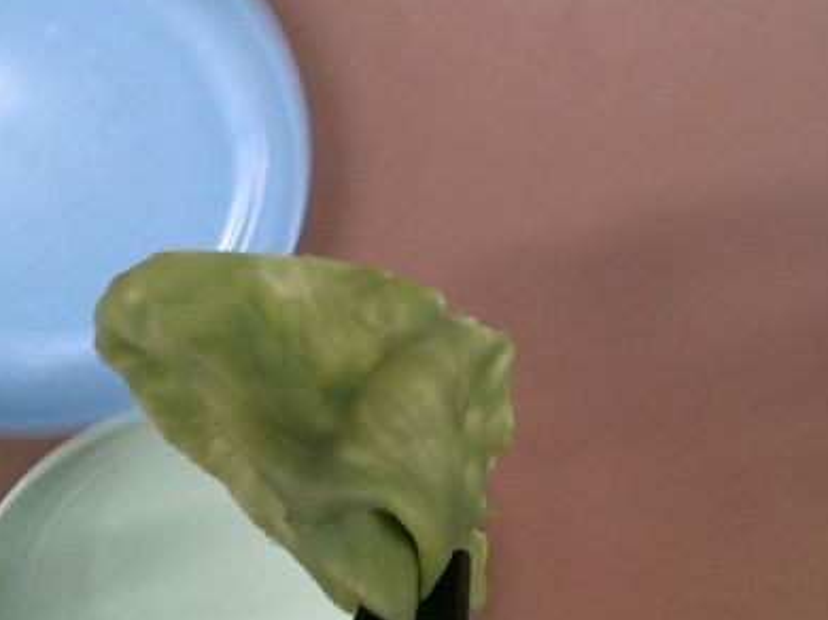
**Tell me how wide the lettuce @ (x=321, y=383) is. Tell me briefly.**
72 millimetres wide.

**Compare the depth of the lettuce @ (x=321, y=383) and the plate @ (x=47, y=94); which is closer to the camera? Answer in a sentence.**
It looks like the lettuce is nearer.

